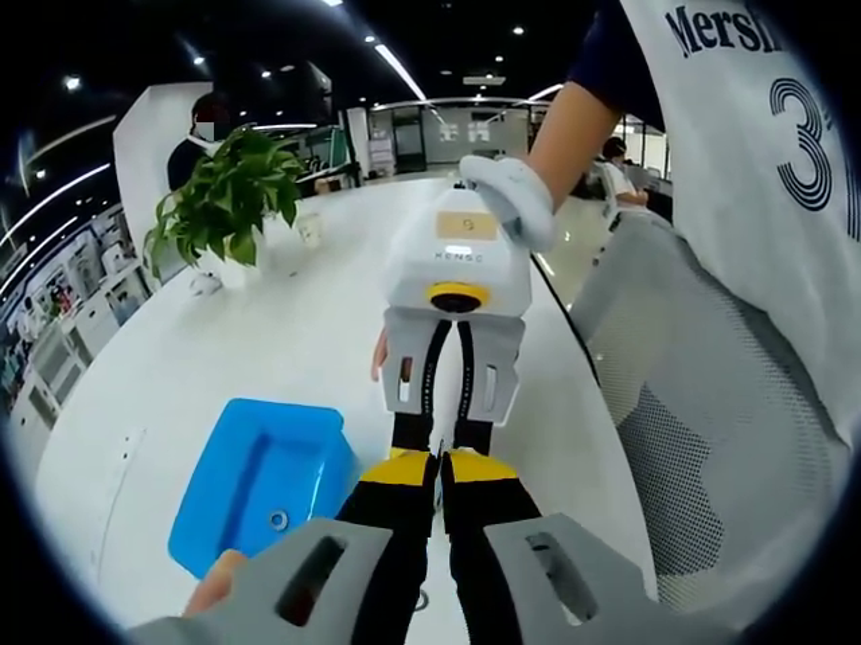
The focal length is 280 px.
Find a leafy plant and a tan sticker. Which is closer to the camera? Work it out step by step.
Leafy plant: at (240, 184), depth ≈ 36.7 cm
Tan sticker: at (455, 225), depth ≈ 11.4 cm
Comparison: 11.4 < 36.7
Closer to the camera: tan sticker
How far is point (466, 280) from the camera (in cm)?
11.2
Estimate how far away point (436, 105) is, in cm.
482.4
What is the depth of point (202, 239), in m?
0.359
